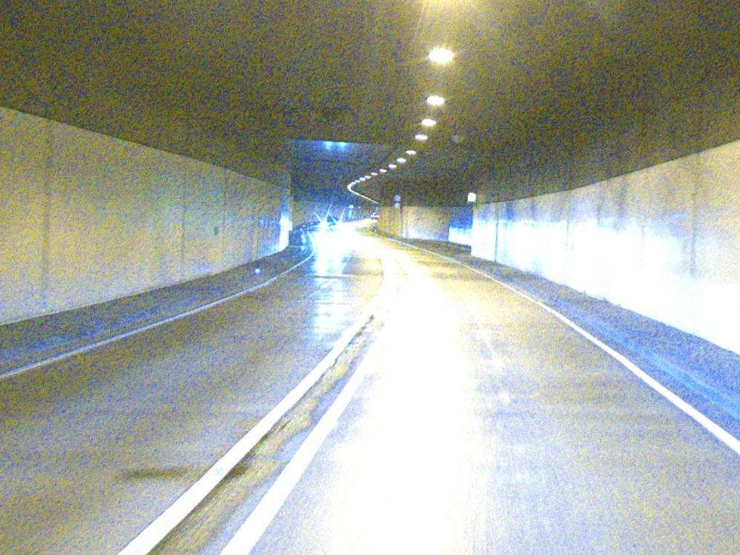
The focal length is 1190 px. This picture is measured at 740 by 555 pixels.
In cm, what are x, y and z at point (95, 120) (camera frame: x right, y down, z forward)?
(-447, -246, 2023)

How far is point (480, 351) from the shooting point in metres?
15.4

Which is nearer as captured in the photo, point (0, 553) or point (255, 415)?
point (0, 553)

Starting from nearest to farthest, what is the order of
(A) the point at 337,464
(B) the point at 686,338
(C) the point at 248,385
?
1. (A) the point at 337,464
2. (C) the point at 248,385
3. (B) the point at 686,338

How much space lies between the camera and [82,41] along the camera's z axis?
1921 centimetres

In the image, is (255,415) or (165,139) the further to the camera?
(165,139)

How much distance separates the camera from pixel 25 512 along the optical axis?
7050 millimetres

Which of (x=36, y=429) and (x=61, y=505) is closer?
(x=61, y=505)

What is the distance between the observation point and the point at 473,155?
61.7 meters

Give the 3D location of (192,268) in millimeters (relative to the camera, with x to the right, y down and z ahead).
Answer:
(-4099, -221, 28549)

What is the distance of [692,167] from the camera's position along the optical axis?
18146mm

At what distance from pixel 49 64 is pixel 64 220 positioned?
7.55 ft

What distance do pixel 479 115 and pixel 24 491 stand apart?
103ft

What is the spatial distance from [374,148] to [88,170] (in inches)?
1569

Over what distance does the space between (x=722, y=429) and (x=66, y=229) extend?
12246 millimetres

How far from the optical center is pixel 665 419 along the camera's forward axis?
9708mm

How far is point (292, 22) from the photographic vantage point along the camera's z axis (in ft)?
68.5

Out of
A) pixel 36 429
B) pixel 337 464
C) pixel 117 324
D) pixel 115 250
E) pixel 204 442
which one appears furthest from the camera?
pixel 115 250

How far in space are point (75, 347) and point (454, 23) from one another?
846 cm

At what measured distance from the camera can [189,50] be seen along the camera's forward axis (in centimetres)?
2479

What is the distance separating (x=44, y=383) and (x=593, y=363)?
6120 mm

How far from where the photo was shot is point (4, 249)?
53.5 ft

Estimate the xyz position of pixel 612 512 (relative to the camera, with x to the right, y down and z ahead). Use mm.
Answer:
(1345, 1251, 6592)
